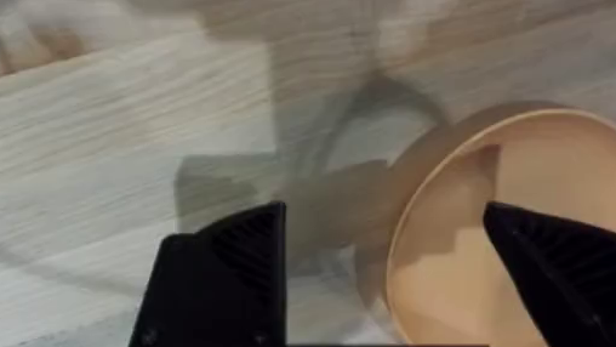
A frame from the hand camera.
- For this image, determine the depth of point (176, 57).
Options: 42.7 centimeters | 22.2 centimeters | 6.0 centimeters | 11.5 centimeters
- 22.2 centimeters
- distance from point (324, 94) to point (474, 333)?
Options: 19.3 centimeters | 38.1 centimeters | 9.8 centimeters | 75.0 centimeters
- 19.3 centimeters
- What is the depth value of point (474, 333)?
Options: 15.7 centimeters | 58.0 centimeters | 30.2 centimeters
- 30.2 centimeters
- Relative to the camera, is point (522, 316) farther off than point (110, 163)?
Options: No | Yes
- Yes
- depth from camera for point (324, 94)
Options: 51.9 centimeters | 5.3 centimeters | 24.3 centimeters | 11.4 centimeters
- 24.3 centimeters
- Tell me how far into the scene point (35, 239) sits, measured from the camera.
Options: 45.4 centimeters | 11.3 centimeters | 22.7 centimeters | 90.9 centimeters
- 22.7 centimeters
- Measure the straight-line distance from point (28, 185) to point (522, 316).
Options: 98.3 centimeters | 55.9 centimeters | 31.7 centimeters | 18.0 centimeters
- 31.7 centimeters
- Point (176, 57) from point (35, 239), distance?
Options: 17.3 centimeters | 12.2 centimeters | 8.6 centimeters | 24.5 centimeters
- 12.2 centimeters
